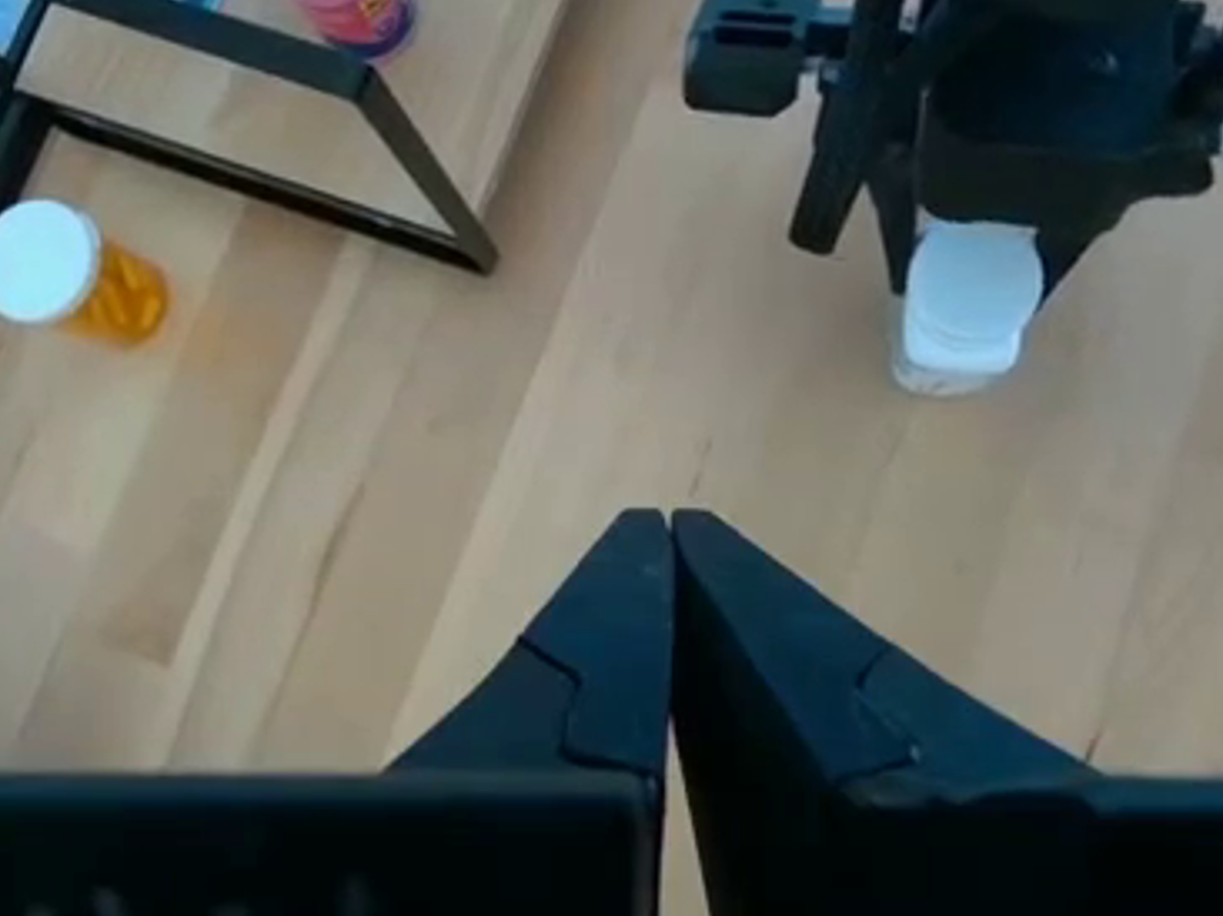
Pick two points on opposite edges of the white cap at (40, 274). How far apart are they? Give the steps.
True span ≈ 4.6 cm
Edges: (40, 202), (40, 322)
Span in pixels = 322 - 202 = 120 px
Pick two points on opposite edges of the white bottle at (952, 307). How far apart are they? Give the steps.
True span ≈ 3.8 cm
Edges: (907, 300), (1032, 320)
Span in pixels = sqrt((1032 - 907)^2 + (320 - 300)^2) = 127 px
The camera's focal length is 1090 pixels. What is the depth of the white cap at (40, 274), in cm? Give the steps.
Depth = focal length * true span / span in pixels = 1090 * 4.6 / 120 = 41.8 cm
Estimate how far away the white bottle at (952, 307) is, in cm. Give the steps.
Depth = focal length * true span / span in pixels = 1090 * 3.8 / 127 = 32.6 cm
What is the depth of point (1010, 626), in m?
0.394
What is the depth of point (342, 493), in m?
0.431
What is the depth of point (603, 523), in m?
0.417
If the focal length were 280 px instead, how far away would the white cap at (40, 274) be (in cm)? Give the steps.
Depth = focal length * true span / span in pixels = 280 * 4.6 / 120 = 10.7 cm
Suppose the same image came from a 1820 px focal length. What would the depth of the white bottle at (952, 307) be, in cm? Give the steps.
Depth = focal length * true span / span in pixels = 1820 * 3.8 / 127 = 54.5 cm
